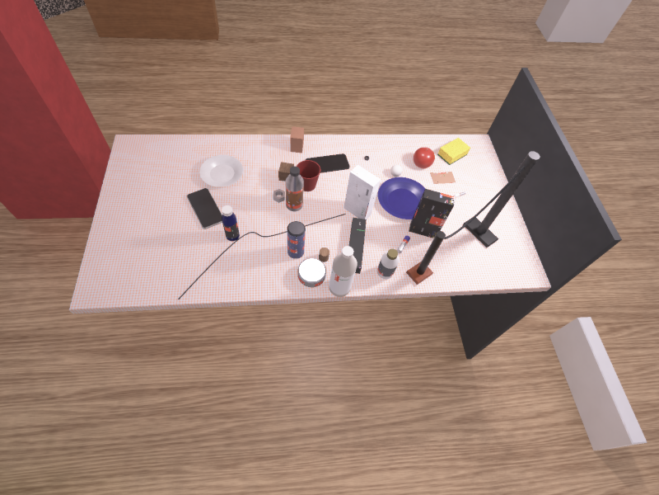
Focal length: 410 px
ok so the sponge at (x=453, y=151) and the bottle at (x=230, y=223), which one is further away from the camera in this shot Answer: sponge
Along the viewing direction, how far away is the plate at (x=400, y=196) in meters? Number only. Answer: 1.42
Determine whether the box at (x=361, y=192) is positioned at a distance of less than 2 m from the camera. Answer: Yes
